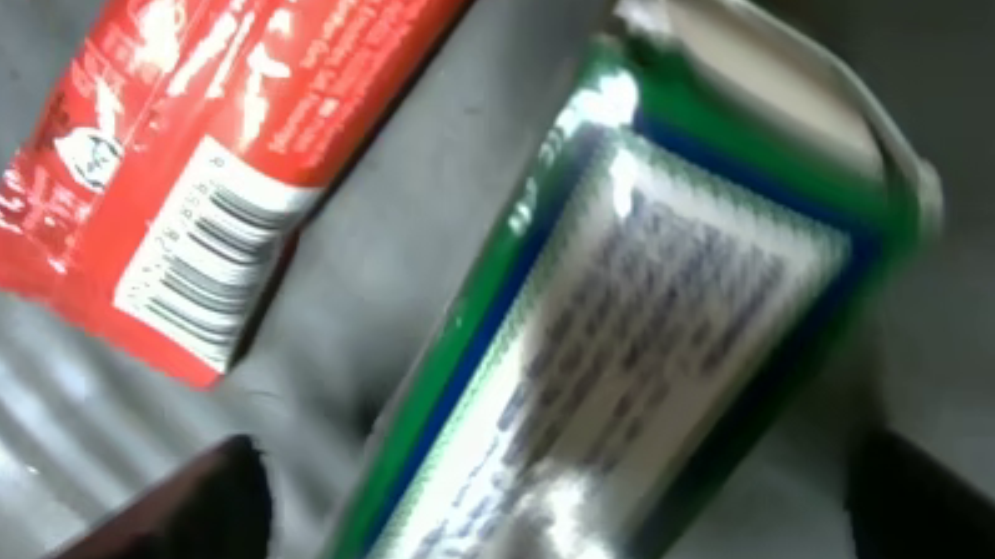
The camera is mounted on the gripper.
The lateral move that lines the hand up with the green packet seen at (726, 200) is 1.3 centimeters right.
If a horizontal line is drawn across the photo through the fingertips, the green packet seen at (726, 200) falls above it.
